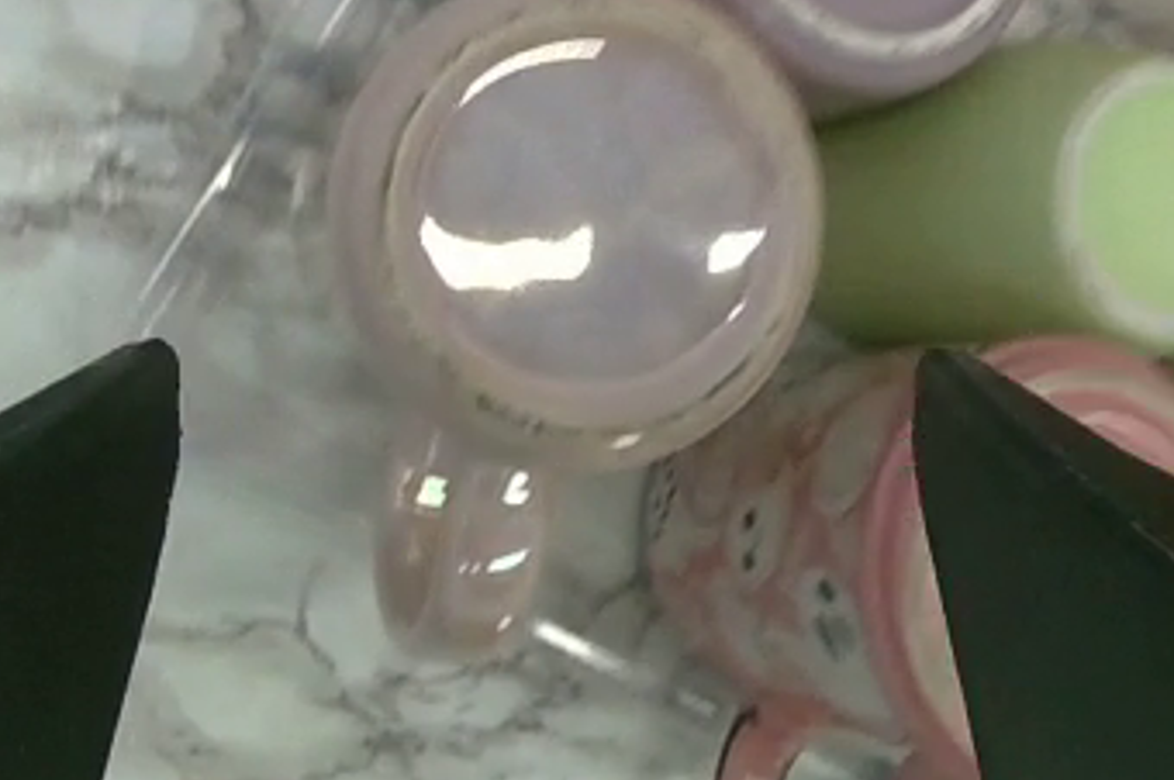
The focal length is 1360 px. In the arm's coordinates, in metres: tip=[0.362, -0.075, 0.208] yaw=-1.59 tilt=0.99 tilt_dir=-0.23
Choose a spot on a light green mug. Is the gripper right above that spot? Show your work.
Light green mug: pixel (1089, 188)
Where the gripper would land: (435, 360)
Gap right in the picture: about 0.130 m
Gap up in the picture: about 0.032 m
Picture right, in the arm's axes = (cos(yaw), sin(yaw)) = (cos(-1.59), sin(-1.59)) = (-0.019, -1.000)
Picture up, in the arm's axes = (-sin(yaw), cos(yaw)) = (1.000, -0.019)
Move = gap right * picture right + gap up * picture up = 0.130 * (-0.019, -1.000) + 0.032 * (1.000, -0.019) = (0.030, -0.131) m
Target = tip + move = (0.362, -0.075) + (0.030, -0.131) = (0.392, -0.206) m
Distance to move = sqrt(0.030^2 + (-0.131)^2) = 0.134 m
Lined up (within 0.02 m)? 0.134 >= 0.02, so no
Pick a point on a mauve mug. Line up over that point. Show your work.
Mauve mug: pixel (574, 208)
Where the gripper would land: (435, 360)
Gap right in the picture: about 0.022 m
Gap up in the picture: about 0.023 m
Picture right, in the arm's axes = (cos(yaw), sin(yaw)) = (cos(-1.59), sin(-1.59)) = (-0.019, -1.000)
Picture up, in the arm's axes = (-sin(yaw), cos(yaw)) = (1.000, -0.019)
Move = gap right * picture right + gap up * picture up = 0.022 * (-0.019, -1.000) + 0.023 * (1.000, -0.019) = (0.023, -0.022) m
Target = tip + move = (0.362, -0.075) + (0.023, -0.022) = (0.385, -0.097) m
Distance to move = sqrt(0.023^2 + (-0.022)^2) = 0.032 m
Lined up already (within 0.02 m)? 0.032 >= 0.02, so no
